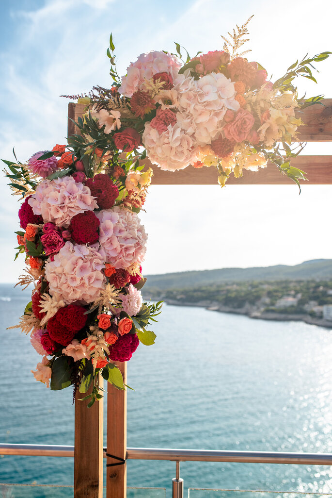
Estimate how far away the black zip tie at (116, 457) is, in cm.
167.3
